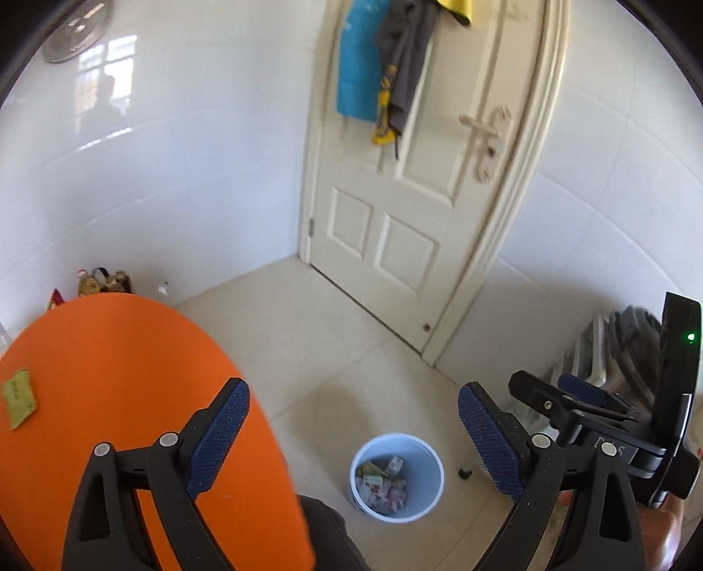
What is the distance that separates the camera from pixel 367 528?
0.64 metres

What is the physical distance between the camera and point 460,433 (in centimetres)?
92.0

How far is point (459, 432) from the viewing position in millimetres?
923
